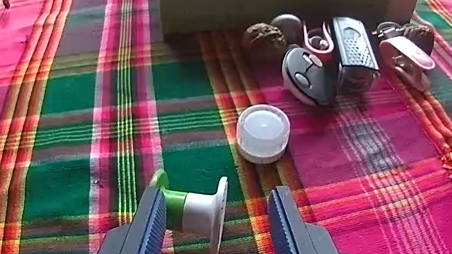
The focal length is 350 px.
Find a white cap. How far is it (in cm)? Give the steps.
Position in the image: (263, 132)
Opposite edges: (261, 164), (264, 104)
Size in the image = √((264 − 261)² + (164 − 104)²) = 60 px
True size ≈ 3.2 cm
Depth = focal length × true size ÷ size in the image = 350 × 3.2 ÷ 60 = 18.7 cm
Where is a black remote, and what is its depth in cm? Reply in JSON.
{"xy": [355, 51], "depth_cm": 22.1}
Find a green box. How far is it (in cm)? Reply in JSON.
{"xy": [273, 0], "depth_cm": 26.4}
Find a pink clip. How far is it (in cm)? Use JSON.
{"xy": [408, 59], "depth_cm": 22.5}
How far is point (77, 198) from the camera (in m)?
0.163
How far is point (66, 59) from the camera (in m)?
0.246
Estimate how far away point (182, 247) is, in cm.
14.7
